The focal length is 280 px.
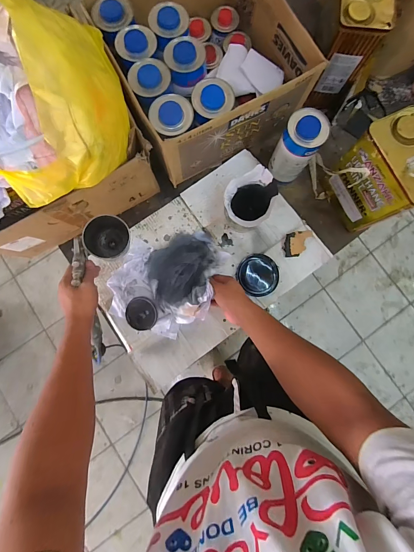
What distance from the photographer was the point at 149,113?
49.8 cm

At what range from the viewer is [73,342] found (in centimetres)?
47.8

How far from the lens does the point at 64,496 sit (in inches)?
14.00

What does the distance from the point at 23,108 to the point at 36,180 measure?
0.326 ft

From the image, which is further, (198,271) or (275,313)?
(275,313)

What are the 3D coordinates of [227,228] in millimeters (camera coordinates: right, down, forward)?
(51, -126, 700)

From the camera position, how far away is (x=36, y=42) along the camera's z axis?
334 mm

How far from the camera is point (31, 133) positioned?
0.38m

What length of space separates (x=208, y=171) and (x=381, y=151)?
1.289 feet

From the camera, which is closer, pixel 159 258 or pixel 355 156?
pixel 355 156

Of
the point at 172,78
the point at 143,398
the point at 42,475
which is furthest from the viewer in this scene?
the point at 143,398

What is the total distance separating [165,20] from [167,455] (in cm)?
85.1

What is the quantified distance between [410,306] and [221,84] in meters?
1.40

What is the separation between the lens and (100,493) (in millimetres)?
1307

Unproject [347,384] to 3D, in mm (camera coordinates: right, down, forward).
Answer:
(189, 141, 401)

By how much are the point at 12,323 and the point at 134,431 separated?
2.451 feet

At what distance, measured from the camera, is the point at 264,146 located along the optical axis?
69.5 cm

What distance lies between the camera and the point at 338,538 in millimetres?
247

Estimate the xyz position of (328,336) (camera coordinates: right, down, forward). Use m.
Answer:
(0.573, 0.270, 1.374)

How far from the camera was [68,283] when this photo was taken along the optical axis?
0.53m

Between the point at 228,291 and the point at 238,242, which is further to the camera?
the point at 238,242

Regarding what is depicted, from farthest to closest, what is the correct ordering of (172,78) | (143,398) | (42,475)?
(143,398)
(172,78)
(42,475)

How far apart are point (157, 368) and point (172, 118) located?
0.54 meters
